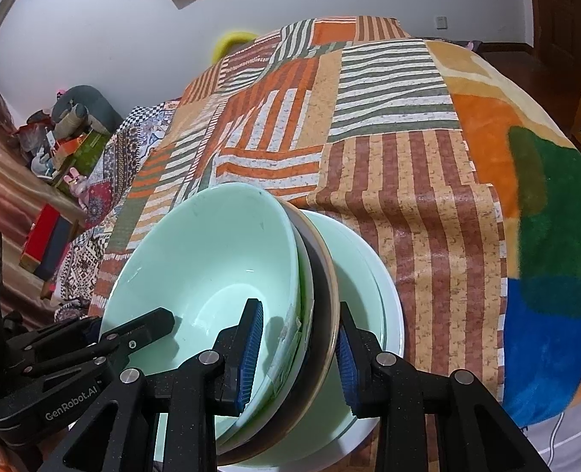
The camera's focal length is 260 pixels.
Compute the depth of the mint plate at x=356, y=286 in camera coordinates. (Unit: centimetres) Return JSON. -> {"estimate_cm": 14.9}
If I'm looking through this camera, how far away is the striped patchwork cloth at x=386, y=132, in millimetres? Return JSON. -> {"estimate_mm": 212}
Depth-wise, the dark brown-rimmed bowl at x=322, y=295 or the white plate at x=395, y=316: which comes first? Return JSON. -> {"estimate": "dark brown-rimmed bowl"}
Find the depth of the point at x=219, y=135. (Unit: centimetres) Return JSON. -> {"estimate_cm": 36.3}
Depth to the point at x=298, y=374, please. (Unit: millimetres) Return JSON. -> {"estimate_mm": 86}
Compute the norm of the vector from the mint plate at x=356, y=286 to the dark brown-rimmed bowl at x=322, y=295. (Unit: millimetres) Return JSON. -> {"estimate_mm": 56}
